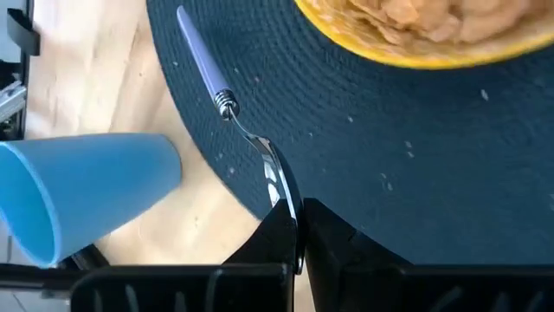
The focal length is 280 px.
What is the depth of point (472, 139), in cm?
13.5
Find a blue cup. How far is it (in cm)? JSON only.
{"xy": [81, 182], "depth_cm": 17.2}
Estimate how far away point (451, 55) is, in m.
0.086
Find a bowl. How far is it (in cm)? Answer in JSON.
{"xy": [428, 55], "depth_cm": 9.0}
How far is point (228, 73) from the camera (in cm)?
19.0
